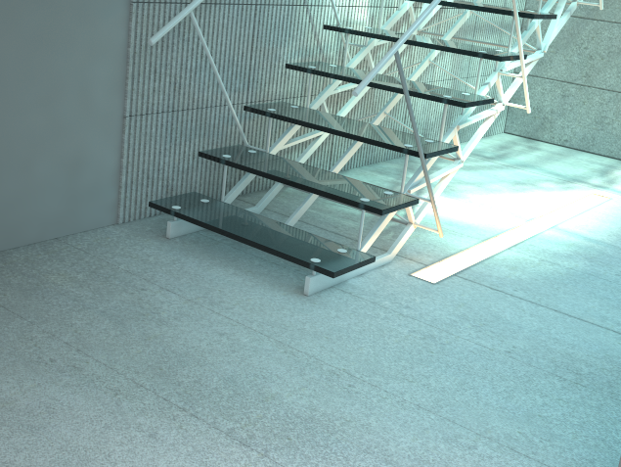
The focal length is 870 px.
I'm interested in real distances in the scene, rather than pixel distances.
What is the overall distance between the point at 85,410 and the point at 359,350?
0.78 meters

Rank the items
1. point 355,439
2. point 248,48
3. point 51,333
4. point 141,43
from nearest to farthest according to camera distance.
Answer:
1. point 355,439
2. point 51,333
3. point 141,43
4. point 248,48

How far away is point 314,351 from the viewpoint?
7.86 ft

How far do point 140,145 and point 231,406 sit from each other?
136cm

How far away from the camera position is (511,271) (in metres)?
3.18

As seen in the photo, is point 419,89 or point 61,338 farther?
point 419,89

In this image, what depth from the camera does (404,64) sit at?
4.45 meters

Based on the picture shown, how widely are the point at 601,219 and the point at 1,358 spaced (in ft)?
9.14

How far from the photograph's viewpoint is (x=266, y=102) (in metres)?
3.66

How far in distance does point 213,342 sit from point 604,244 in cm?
195

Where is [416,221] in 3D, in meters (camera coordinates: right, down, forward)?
(0.39, -0.04, 3.20)

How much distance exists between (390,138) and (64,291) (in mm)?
1249

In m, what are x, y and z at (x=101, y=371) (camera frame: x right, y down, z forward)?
(-0.51, 0.34, 2.16)

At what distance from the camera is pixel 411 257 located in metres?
3.20

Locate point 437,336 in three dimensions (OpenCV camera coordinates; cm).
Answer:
(37, 30, 258)

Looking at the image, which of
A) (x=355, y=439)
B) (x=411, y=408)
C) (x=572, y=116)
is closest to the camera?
(x=355, y=439)

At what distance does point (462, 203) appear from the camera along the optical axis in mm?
3973

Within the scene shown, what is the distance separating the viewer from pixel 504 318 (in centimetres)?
276

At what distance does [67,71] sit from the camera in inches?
111

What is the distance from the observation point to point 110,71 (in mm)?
2952

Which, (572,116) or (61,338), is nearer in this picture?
(61,338)

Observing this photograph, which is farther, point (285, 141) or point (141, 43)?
point (285, 141)

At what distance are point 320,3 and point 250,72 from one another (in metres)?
0.51
